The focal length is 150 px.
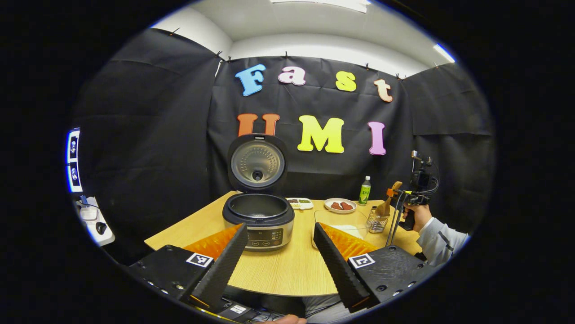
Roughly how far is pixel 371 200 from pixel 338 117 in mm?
753

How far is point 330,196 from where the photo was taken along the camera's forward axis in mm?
1004

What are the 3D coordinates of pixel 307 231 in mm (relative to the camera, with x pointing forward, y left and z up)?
(497, -81, -302)

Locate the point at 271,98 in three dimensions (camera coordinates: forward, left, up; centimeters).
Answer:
(100.0, 12.0, 56.5)

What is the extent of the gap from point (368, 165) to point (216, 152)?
117.7cm

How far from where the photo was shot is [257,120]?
3.291 feet

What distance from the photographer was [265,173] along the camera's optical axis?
1.701ft

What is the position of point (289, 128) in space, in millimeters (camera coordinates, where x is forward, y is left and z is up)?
(1004, -21, 280)

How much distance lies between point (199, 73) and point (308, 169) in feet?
4.103

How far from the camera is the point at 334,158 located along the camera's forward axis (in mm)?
999

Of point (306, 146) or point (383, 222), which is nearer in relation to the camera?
point (383, 222)

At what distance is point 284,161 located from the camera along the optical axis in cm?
50.5

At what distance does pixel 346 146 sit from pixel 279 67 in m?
0.965

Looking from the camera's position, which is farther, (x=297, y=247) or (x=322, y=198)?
(x=322, y=198)

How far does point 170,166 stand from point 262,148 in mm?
692

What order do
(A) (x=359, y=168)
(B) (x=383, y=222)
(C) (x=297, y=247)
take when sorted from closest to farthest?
(C) (x=297, y=247) → (B) (x=383, y=222) → (A) (x=359, y=168)

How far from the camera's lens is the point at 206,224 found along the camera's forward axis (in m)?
0.446

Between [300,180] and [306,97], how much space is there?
2.367 feet

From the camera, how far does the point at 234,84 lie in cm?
99.3

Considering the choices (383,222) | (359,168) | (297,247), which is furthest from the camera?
(359,168)

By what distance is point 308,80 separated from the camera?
3.253ft

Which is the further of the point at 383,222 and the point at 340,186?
the point at 340,186

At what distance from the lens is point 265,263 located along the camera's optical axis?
0.295 m
